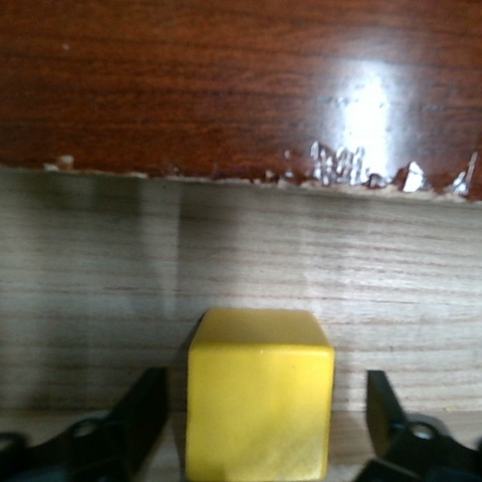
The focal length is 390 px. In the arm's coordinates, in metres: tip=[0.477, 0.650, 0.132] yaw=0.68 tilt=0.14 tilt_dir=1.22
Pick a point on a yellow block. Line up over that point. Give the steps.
Yellow block: pixel (260, 408)
Where the gripper would land: (270, 384)
Offset right in the picture ≈ -0.004 m
Offset up in the picture ≈ 0.005 m, ignoring height (the point only appears below the landing spot because of the viewpoint)
Picture right, in the arm's axes = (cos(yaw), sin(yaw)) = (cos(0.68), sin(0.68)) = (0.778, 0.629)
Picture up, in the arm's axes = (-sin(yaw), cos(yaw)) = (-0.629, 0.778)
Move = offset right · picture right + offset up · picture up = -0.004 · (0.778, 0.629) + 0.005 · (-0.629, 0.778) = (-0.006, 0.001) m
Goal = tip + move = (0.477, 0.650) + (-0.006, 0.001) = (0.471, 0.651) m
Length of the move = √((-0.006)² + 0.001²) = 0.006 m
Lined up to begin with (within 0.02 m)? 0.006 < 0.02, so yes
